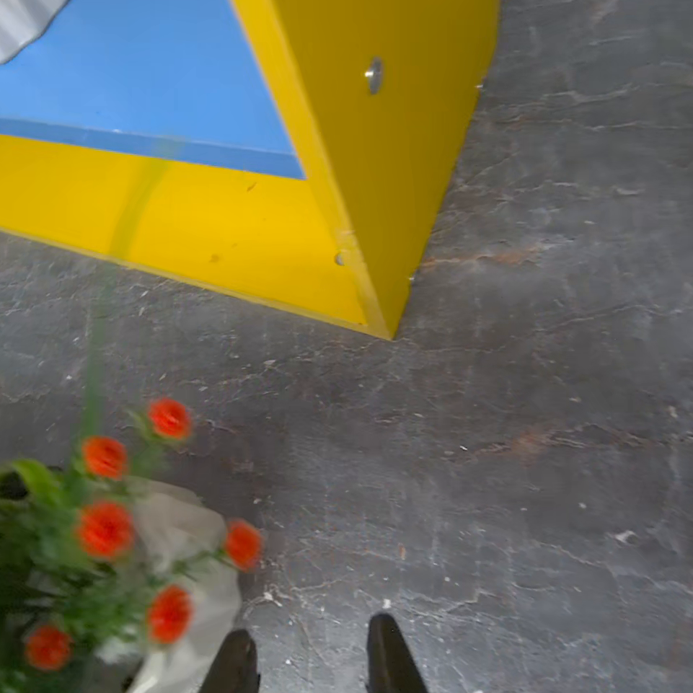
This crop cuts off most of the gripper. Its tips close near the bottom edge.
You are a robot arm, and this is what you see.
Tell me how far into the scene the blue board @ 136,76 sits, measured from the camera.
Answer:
20cm
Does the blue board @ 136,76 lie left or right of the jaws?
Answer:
Left
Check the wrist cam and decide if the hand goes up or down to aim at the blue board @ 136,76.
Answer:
Up
